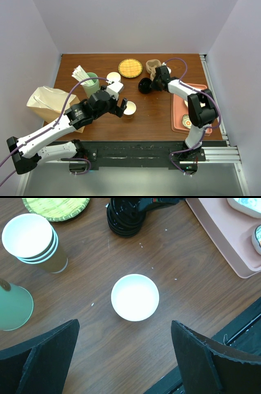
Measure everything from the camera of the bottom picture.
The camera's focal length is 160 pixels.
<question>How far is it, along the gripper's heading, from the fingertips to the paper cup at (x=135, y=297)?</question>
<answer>approx. 12.0 cm</answer>
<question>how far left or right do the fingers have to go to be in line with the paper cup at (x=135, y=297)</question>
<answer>1.3 cm right</answer>
